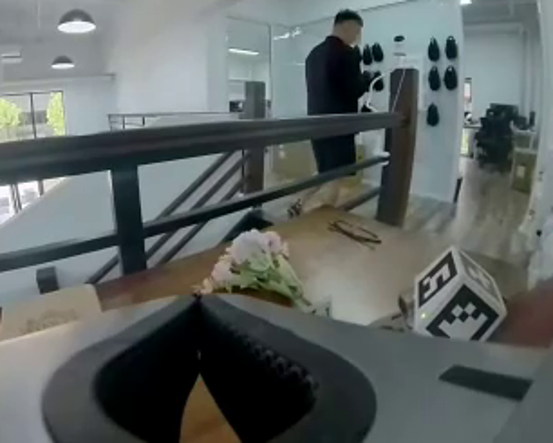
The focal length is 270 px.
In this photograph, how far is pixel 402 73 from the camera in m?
1.485

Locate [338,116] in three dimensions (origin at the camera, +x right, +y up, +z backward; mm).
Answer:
(252, 389, -1024)

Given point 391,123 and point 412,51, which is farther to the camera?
point 412,51

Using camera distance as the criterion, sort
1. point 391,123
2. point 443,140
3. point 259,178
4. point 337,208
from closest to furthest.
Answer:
point 337,208 < point 391,123 < point 259,178 < point 443,140

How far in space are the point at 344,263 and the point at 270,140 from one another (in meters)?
0.388

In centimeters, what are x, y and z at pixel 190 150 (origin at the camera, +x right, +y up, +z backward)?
(-19.3, 16.0, -59.0)

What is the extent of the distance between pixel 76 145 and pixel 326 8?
398.3cm

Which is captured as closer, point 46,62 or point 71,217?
point 71,217

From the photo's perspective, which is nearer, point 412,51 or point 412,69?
point 412,69

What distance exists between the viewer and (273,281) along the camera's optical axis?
0.514 metres

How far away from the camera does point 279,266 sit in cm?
52.7

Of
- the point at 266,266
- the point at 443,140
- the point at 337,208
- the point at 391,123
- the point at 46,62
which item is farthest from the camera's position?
the point at 46,62

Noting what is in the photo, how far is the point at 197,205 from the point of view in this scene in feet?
7.752

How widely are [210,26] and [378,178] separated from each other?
3.071 meters

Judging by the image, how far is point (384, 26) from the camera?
119.16 inches

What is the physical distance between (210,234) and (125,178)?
2036 mm

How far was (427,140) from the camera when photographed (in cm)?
326.3

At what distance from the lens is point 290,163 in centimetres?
416.4

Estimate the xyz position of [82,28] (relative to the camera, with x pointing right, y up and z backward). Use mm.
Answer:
(-2410, 2487, -2339)

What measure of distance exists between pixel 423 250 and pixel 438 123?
3.117 meters

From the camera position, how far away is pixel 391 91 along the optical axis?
1.568m

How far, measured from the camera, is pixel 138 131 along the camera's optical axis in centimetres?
48.9

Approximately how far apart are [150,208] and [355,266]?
1851mm
